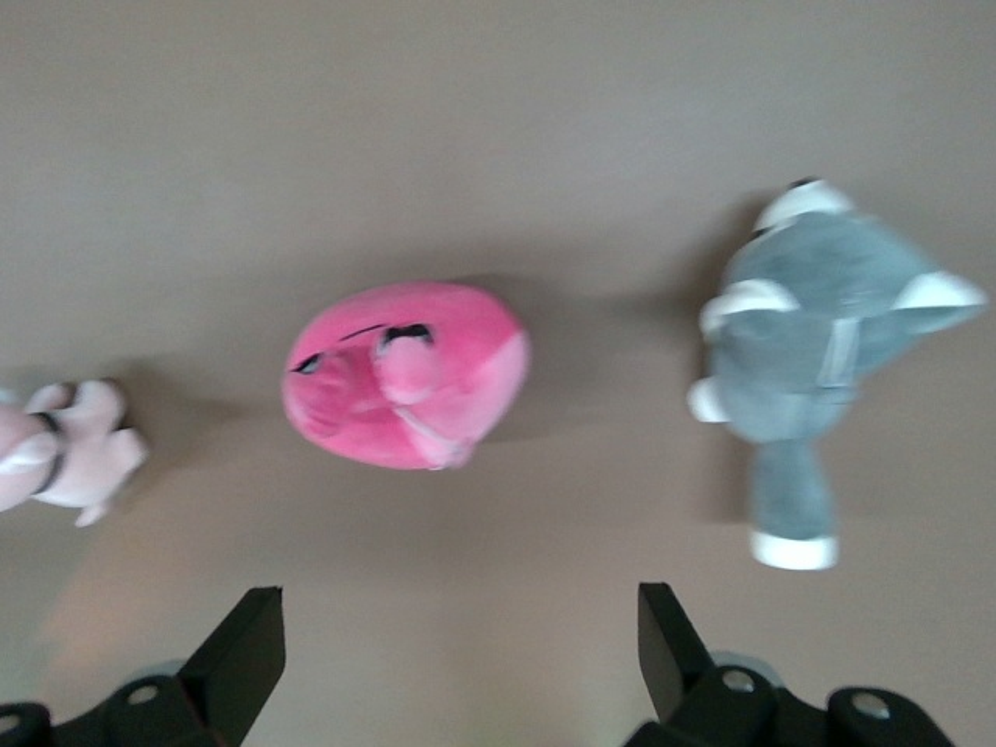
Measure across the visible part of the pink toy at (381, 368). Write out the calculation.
Actual size ≈ 16.3 cm
Edge pixels: (291, 354), (516, 391)
Size in pixels = √((516 − 291)² + (391 − 354)²) = 228 px
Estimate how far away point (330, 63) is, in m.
0.486
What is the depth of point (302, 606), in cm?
64.6
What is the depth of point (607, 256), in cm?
50.3
